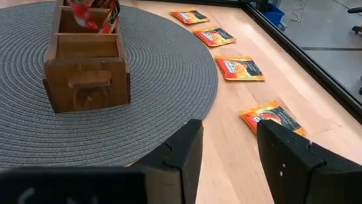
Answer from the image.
1. To grab the black frame rail at (306, 67), do I steer left or right?
[A] left
[B] right
[B]
2. Along the tool's pointing axis, how far past the tip is the black frame rail at (306, 67)?
[A] 31.1 centimetres
[B] 15.3 centimetres
[C] 63.6 centimetres
[A]
